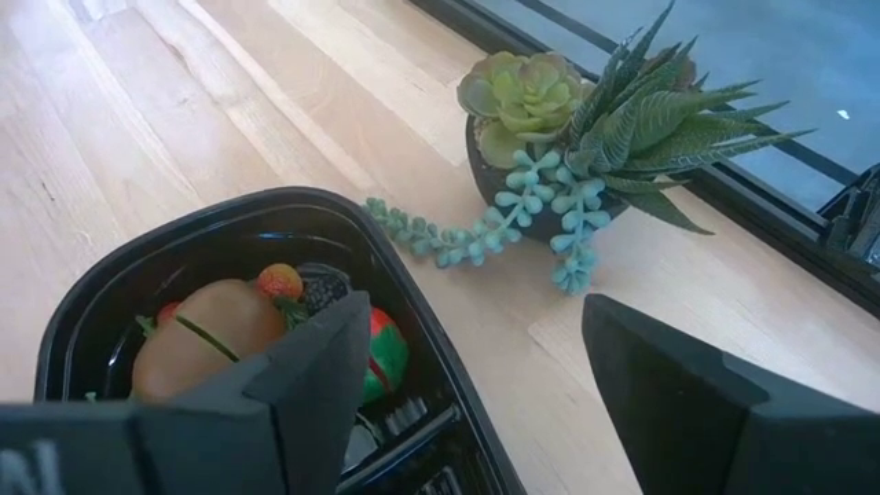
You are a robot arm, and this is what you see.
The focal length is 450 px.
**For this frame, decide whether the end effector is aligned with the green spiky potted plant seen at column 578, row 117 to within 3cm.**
nope

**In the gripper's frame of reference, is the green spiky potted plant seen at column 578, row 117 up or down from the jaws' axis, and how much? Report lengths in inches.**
1.5in up.

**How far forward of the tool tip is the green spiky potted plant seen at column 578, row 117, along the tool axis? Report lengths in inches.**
4.4in forward.

